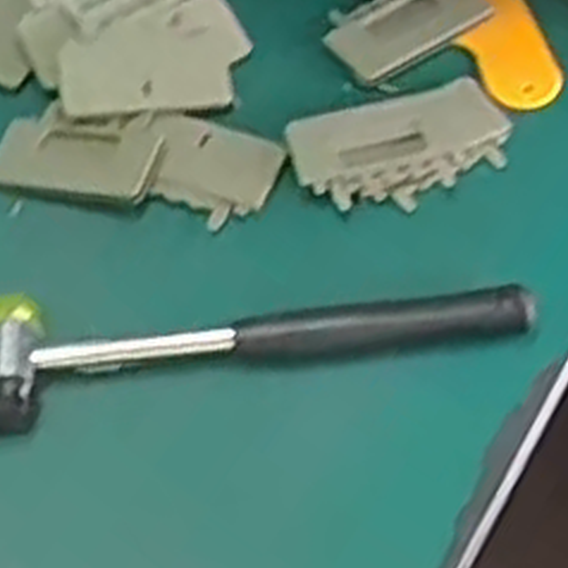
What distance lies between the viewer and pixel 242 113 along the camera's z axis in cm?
69.6

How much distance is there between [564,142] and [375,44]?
0.391 ft

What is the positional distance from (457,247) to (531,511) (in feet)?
2.40

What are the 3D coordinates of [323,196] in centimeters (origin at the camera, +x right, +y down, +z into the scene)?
(1.9, -4.2, 65.4)

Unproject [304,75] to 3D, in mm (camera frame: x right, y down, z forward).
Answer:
(11, -110, 706)

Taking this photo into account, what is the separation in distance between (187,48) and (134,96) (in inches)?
1.56

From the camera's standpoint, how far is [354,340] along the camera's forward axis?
614mm

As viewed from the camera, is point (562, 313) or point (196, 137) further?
point (196, 137)

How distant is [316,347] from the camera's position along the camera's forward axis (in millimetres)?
614

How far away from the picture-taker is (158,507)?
0.68 m

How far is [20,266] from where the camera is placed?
2.220 feet

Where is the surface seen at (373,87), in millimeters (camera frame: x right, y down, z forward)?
(47, -103, 701)

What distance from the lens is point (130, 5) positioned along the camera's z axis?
70.6 cm

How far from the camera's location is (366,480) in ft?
2.14

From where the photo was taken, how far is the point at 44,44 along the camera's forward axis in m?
0.70

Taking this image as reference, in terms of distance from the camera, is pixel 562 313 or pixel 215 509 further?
pixel 215 509

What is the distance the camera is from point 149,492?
677mm

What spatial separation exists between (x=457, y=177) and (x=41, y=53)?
0.745ft

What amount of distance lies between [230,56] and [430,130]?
0.12 metres

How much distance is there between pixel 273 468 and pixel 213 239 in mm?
114
